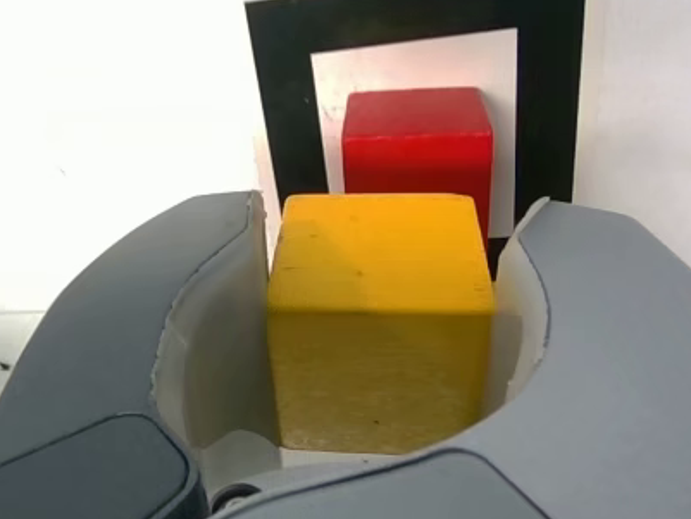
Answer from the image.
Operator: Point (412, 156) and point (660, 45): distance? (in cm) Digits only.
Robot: 8.3
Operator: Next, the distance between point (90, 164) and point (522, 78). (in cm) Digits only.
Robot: 14.8
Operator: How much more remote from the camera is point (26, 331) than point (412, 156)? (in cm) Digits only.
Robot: 9.4
